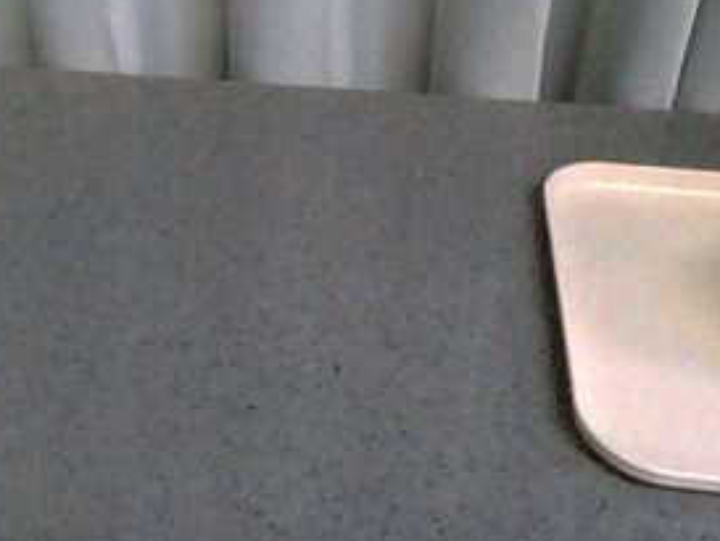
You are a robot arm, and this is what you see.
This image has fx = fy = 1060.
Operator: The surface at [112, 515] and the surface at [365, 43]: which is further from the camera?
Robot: The surface at [365, 43].
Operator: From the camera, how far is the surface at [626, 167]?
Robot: 59.2cm.
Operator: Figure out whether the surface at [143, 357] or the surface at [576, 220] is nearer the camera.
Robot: The surface at [143, 357].
